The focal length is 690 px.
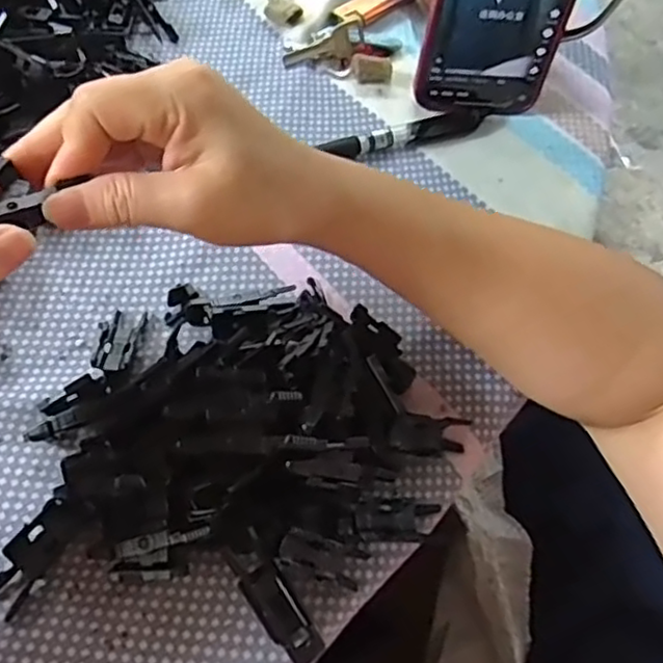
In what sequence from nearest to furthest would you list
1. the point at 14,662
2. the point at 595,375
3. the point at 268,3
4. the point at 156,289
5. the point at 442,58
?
1. the point at 14,662
2. the point at 595,375
3. the point at 156,289
4. the point at 442,58
5. the point at 268,3

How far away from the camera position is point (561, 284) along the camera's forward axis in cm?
30.2

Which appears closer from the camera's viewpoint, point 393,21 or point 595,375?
point 595,375

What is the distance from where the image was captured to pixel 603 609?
1.554ft

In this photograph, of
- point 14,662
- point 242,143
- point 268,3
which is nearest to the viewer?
point 242,143

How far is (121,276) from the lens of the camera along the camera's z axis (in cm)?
35.0

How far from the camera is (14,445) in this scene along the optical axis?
304 millimetres

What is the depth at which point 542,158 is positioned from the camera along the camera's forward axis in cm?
42.3

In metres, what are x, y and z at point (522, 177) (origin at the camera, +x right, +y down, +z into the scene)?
(0.110, -0.092, 0.412)

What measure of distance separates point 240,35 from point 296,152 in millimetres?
229

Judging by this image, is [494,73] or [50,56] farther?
[494,73]

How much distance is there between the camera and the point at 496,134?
1.411 feet

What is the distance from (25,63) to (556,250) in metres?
0.300

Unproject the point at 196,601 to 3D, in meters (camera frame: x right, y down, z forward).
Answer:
(-0.057, 0.111, 0.291)

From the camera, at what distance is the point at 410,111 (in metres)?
0.425

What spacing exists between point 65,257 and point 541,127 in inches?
11.69

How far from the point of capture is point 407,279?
11.94 inches

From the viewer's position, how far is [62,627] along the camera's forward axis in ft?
0.910

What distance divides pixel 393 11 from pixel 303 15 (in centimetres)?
6.6

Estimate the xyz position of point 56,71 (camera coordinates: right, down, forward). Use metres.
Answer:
(-0.156, -0.148, 0.367)

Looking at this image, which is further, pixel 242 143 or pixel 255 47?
pixel 255 47

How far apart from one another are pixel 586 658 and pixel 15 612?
0.358 metres

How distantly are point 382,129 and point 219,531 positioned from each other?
0.246 metres
